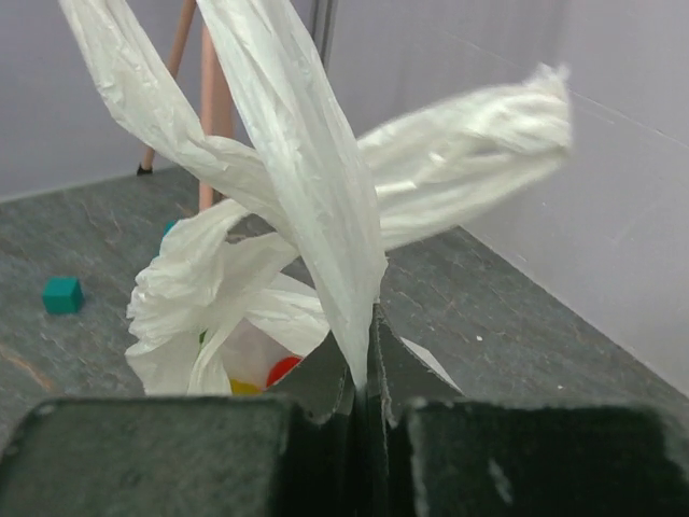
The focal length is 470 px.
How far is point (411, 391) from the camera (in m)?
0.080
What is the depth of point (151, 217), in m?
0.581
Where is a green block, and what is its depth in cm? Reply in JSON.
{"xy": [64, 298], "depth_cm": 43.8}
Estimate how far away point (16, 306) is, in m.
0.444
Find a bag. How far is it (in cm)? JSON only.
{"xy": [352, 198], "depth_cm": 10.0}
